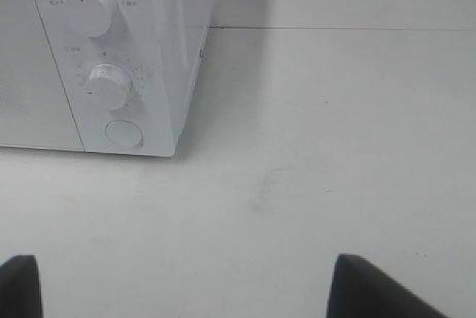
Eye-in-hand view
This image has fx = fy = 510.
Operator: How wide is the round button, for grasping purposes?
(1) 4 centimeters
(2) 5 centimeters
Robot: (1) 4 centimeters
